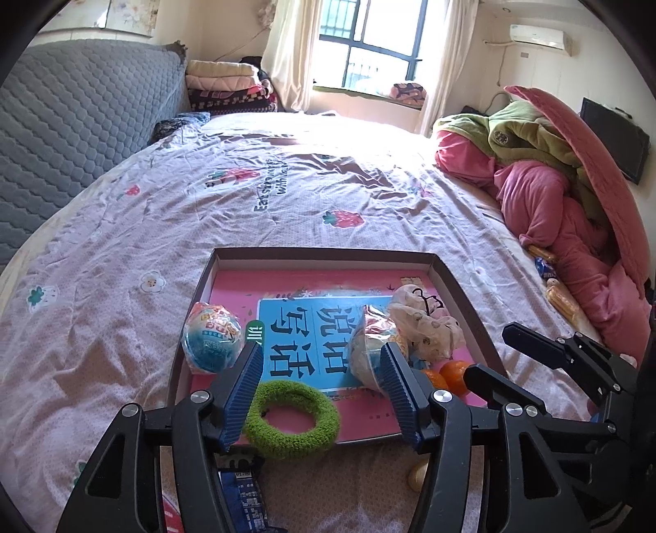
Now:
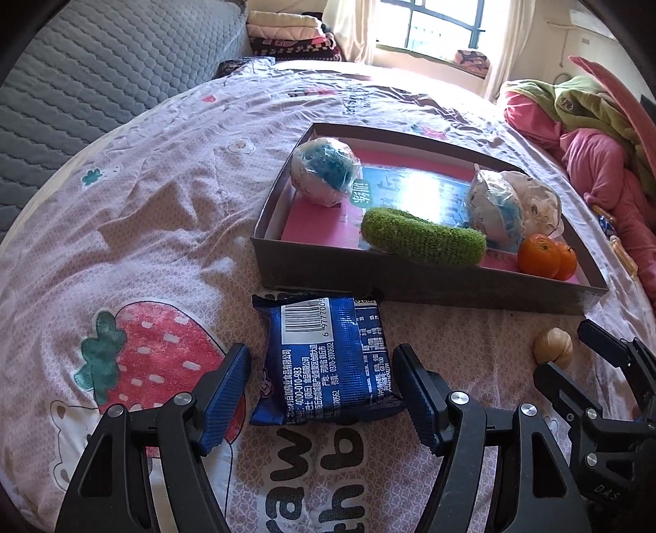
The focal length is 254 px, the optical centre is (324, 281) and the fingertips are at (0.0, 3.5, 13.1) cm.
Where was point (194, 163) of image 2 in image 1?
[113, 313]
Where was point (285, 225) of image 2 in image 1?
[190, 389]
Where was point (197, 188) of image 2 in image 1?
[120, 342]
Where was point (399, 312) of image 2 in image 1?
[278, 468]
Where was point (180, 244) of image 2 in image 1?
[118, 401]
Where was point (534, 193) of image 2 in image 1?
[424, 328]
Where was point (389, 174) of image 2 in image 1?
[286, 306]
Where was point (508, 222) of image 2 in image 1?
[381, 380]
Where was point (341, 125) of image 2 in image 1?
[240, 248]
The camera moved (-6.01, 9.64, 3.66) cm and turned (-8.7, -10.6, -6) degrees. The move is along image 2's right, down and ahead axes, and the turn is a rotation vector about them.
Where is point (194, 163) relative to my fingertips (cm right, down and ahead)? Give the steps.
In image 1: (113, 313)
Lens distortion: too large to triangulate
Depth ≈ 22.3 cm
Right of the camera ≈ -13.8 cm
Down from the camera ≈ -12.5 cm
Offset = (right, down, depth) − fingertips = (-13.8, -12.5, 22.3) − (0.0, 3.5, 13.1) = (-13.8, -16.0, 9.2) cm
Is that point where the fingertips would close? no
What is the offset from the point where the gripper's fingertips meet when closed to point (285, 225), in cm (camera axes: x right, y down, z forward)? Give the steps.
In image 1: (190, 389)
Lens distortion: too large to triangulate
Depth ≈ 17.7 cm
Right of the camera = (x − centre x) × depth / focal length = (285 − 324) × 17.7 / 254 = -2.7 cm
Down from the camera = (y − centre y) × depth / focal length = (225 − 281) × 17.7 / 254 = -3.9 cm
Offset = (right, down, depth) − fingertips = (-2.7, -3.9, 17.7) − (0.0, 3.5, 13.1) = (-2.7, -7.4, 4.6) cm
Is that point where the fingertips would close? no
